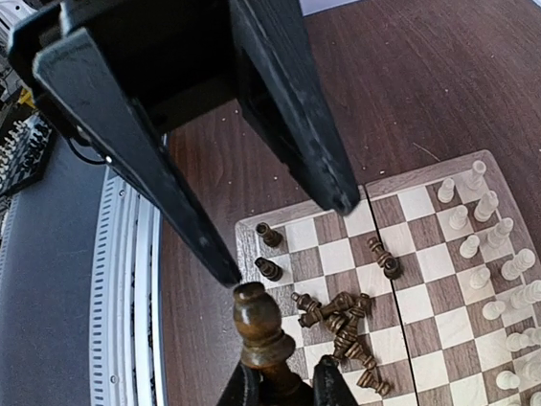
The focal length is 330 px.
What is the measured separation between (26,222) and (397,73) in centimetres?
75.0

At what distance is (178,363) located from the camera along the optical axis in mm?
328

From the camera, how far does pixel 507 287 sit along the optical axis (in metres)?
0.226

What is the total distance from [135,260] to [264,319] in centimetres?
38.7

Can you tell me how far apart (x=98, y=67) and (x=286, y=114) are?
0.169 feet

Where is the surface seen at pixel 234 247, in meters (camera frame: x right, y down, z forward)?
(-0.041, 0.051, 0.368)

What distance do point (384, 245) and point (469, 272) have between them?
0.084 metres

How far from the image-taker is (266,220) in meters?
0.341

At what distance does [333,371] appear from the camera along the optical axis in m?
0.079

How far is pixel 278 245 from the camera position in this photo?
324mm

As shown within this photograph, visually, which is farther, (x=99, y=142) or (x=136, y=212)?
(x=136, y=212)

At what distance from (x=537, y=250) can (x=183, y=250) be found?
401 millimetres

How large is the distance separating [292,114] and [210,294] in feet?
1.008

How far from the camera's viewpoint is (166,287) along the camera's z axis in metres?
0.377

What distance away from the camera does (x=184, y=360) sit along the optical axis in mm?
328

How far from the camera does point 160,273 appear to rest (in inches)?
15.44

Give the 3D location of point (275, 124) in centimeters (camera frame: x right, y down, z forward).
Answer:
(0.2, -2.7, 11.0)

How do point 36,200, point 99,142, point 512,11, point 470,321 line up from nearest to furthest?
point 99,142
point 470,321
point 512,11
point 36,200

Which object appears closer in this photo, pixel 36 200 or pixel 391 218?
pixel 391 218

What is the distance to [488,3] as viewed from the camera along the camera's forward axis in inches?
15.90

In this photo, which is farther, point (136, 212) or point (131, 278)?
point (136, 212)

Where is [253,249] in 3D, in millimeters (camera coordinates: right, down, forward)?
(-18, 48, 332)

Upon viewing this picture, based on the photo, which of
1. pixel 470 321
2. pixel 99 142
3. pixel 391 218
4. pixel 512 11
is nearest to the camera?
pixel 99 142
